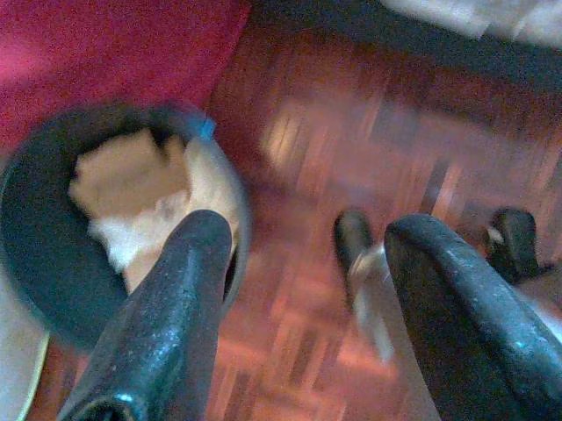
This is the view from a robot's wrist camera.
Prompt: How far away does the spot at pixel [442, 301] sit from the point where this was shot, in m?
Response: 0.070 m

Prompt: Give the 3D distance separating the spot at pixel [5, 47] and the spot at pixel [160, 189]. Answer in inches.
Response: 8.6 in

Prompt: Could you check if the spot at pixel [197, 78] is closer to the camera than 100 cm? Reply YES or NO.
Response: YES

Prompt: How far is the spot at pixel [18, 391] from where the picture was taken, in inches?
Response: 25.8 in

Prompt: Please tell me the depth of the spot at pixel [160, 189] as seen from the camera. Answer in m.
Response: 0.462 m

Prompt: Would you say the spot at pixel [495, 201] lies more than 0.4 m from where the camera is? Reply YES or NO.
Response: YES

